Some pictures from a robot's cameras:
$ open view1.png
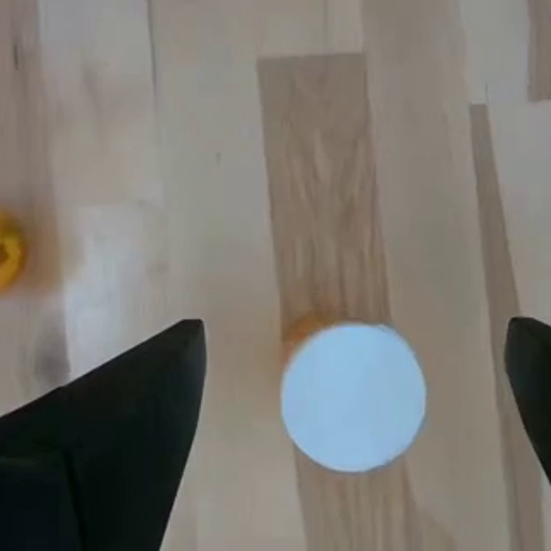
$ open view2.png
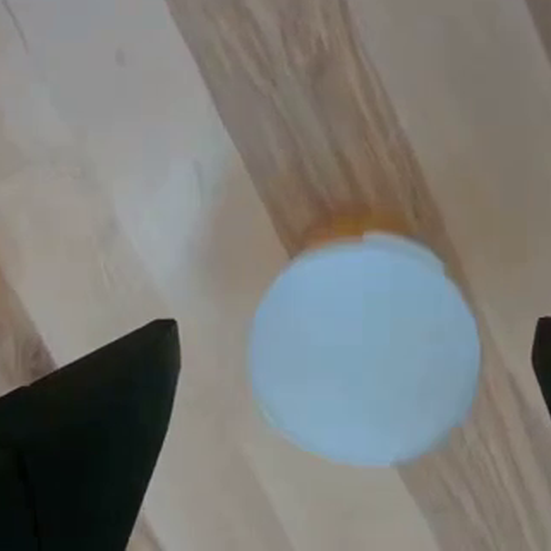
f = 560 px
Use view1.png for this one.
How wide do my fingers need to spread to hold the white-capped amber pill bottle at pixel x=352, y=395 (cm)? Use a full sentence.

The real width of the white-capped amber pill bottle at pixel x=352, y=395 is roughly 4.5 centimetres.

